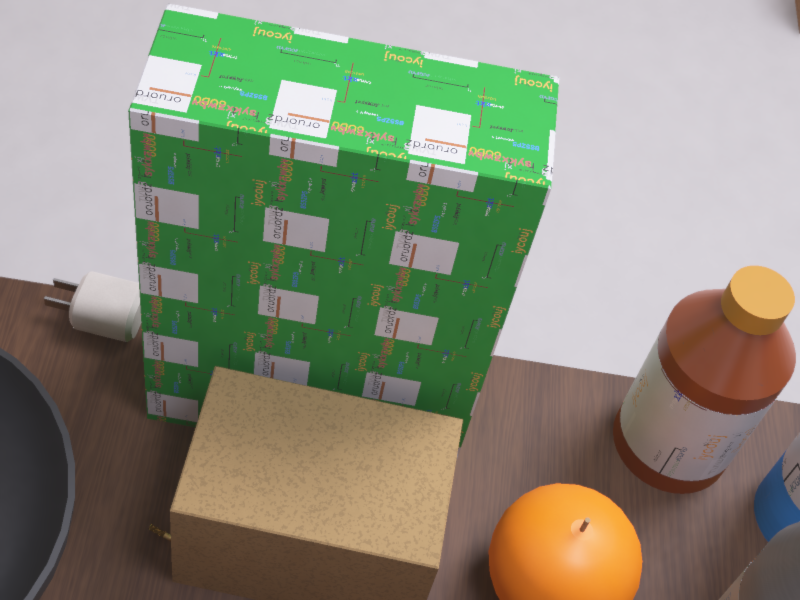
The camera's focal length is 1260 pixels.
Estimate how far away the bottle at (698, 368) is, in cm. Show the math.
Physical size ≈ 6.2 cm
Opposite edges: (656, 339), (764, 415)
Size in the image = √((764 - 656)² + (415 - 339)²) = 132 px
Distance from the camera = focal length · physical size / size in the image = 1260 · 6.2 / 132 = 59.2 cm
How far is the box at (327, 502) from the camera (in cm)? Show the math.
Physical size ≈ 11.6 cm
Opposite edges: (182, 471), (444, 528)
Size in the image = √((444 - 182)² + (528 - 471)²) = 268 px
Distance from the camera = focal length · physical size / size in the image = 1260 · 11.6 / 268 = 54.5 cm
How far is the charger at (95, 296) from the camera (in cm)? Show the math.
Physical size ≈ 3.1 cm
Opposite edges: (87, 331), (101, 274)
Size in the image = √((101 - 87)² + (331 - 274)²) = 59 px
Distance from the camera = focal length · physical size / size in the image = 1260 · 3.1 / 59 = 66.2 cm
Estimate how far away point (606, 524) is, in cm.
57.1
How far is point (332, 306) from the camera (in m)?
0.545
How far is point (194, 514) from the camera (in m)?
0.535
